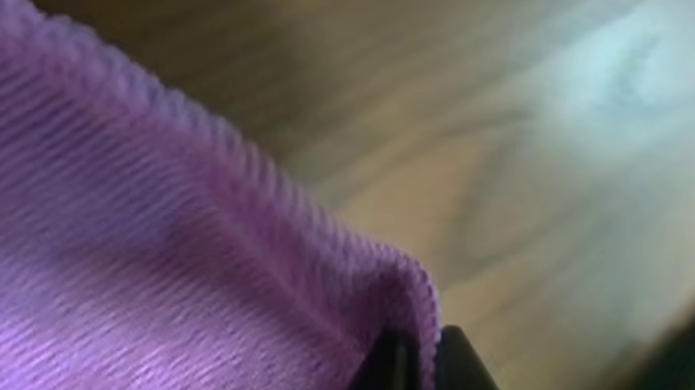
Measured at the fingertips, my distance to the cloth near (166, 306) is 2.2 inches.
